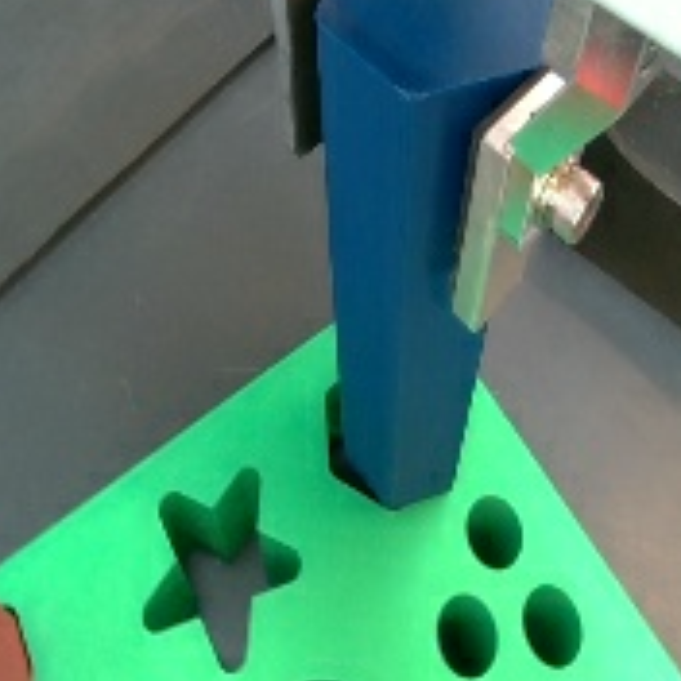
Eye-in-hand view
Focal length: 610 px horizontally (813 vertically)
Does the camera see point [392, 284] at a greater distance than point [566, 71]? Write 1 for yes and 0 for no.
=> 1
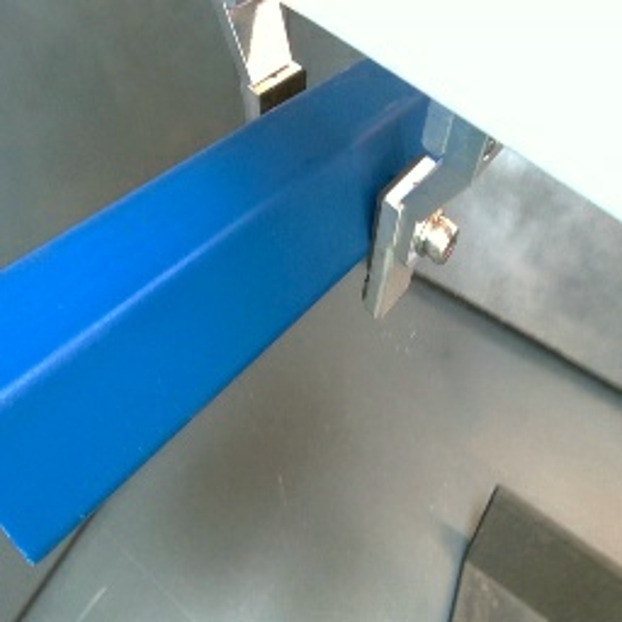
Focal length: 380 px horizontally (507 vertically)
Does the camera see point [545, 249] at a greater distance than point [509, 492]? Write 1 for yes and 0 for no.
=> 1
